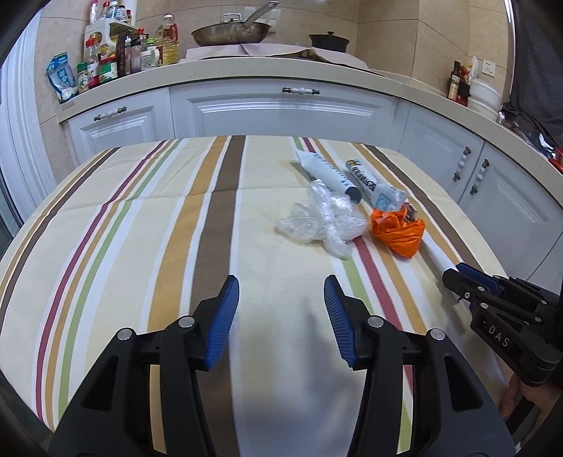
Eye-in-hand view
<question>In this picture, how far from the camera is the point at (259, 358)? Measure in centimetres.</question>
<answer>11.9</answer>
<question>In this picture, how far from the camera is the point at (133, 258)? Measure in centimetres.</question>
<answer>16.6</answer>
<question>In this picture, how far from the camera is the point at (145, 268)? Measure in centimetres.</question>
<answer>16.0</answer>
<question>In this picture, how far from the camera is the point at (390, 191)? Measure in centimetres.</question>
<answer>22.1</answer>
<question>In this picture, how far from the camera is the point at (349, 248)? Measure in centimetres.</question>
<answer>18.3</answer>
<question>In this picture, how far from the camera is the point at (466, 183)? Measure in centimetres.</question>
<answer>46.9</answer>
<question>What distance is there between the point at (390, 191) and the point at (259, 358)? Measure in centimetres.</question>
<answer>20.9</answer>
